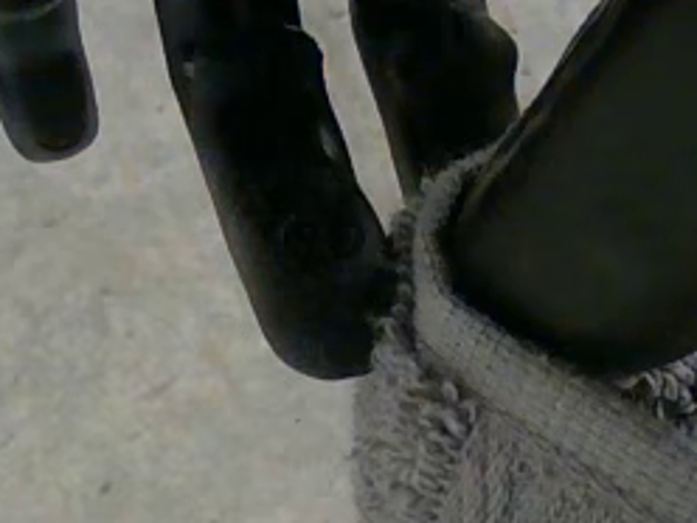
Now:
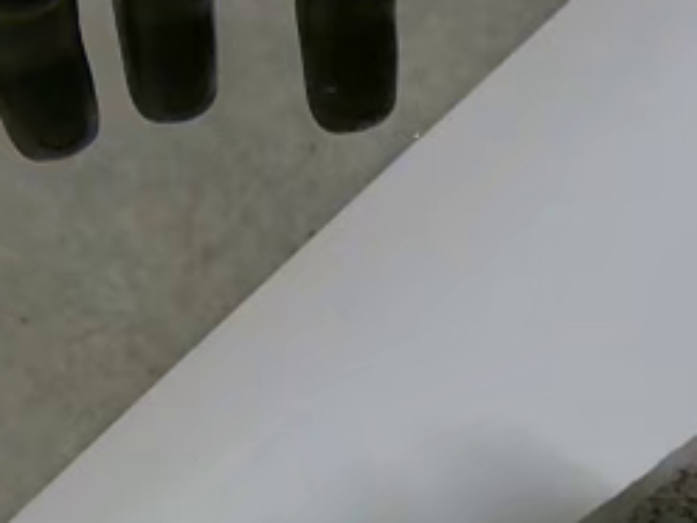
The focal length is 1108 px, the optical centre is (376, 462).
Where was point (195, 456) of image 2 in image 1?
out of view
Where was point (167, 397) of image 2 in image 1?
out of view
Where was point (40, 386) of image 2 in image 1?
out of view
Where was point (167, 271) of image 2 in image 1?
out of view
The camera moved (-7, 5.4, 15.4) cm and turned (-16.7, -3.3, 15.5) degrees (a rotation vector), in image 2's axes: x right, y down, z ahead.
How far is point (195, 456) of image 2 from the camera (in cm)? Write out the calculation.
Same point in image 1: out of view, so can't triangulate
Depth ≈ 44.6 cm
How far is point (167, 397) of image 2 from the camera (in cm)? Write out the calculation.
Same point in image 1: out of view, so can't triangulate
Depth ≈ 53.6 cm
